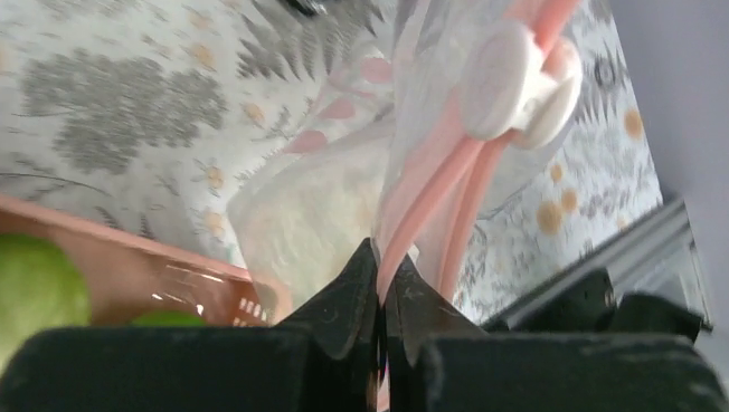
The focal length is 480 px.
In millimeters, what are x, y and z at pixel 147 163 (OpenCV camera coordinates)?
(-159, -31, 358)

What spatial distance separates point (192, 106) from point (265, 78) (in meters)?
0.064

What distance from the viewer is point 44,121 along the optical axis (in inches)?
12.95

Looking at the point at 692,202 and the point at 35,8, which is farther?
the point at 692,202

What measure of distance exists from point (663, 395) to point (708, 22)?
0.718 metres

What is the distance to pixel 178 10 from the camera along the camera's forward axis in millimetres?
371

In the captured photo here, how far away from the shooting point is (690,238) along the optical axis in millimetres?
684

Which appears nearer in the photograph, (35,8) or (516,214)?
(35,8)

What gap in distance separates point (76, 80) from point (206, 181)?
0.362 feet

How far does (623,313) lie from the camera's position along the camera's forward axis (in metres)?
0.439

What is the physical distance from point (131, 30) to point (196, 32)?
0.150 ft

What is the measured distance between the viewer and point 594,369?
0.032 meters

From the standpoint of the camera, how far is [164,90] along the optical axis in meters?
0.364

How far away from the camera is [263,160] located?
39.7 cm

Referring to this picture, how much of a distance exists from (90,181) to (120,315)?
0.095 m

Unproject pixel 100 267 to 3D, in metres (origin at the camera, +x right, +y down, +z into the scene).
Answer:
(-0.179, 0.041, 0.336)

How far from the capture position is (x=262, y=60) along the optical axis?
39.9cm

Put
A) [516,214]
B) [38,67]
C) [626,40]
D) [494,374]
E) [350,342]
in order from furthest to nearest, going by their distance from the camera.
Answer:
[626,40]
[516,214]
[38,67]
[350,342]
[494,374]

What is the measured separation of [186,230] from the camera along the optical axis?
36.8cm

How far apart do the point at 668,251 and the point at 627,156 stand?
15.4cm

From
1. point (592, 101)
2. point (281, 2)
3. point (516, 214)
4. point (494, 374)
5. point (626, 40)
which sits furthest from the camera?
point (626, 40)

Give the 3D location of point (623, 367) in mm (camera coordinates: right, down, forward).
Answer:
(18, 11, 32)

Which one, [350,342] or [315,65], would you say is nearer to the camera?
[350,342]
